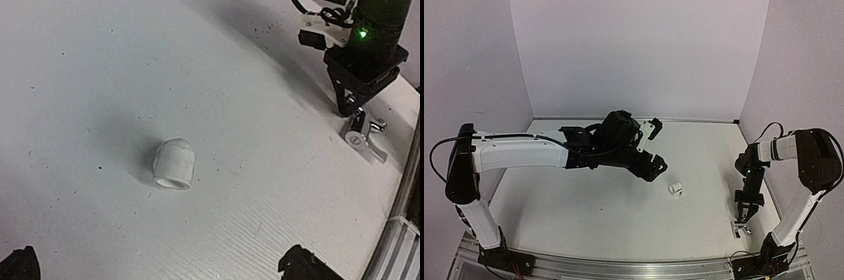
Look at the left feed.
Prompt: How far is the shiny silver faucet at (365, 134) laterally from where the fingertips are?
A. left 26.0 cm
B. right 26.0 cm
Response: B

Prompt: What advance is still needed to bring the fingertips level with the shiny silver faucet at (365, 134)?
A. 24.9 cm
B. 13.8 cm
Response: A

